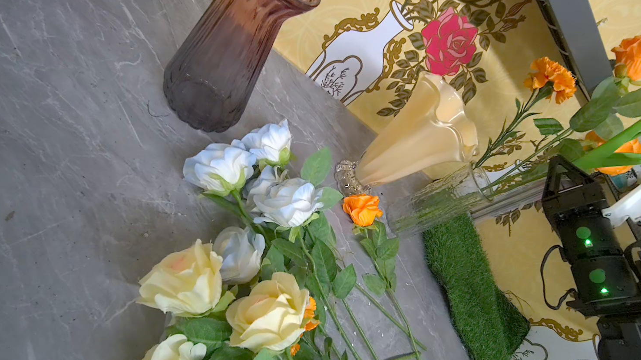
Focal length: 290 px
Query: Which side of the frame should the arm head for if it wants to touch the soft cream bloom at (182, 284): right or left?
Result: Left.
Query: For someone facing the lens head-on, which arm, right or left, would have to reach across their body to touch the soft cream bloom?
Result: Left.
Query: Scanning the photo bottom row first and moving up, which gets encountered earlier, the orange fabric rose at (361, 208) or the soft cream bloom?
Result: The soft cream bloom.
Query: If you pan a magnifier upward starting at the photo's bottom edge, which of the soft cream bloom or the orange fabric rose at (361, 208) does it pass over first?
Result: The soft cream bloom.
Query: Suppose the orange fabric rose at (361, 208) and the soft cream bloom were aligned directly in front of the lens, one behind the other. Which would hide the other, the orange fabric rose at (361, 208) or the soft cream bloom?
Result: The soft cream bloom.
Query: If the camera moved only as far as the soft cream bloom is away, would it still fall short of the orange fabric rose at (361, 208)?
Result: Yes.
